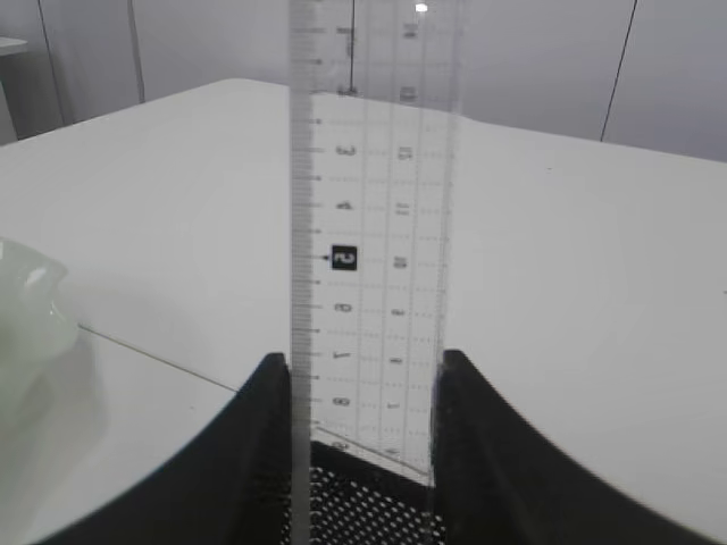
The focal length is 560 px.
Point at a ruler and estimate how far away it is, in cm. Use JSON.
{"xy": [375, 63], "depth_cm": 9.8}
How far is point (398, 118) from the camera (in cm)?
10.0
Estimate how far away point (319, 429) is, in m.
0.12
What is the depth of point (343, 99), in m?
0.10
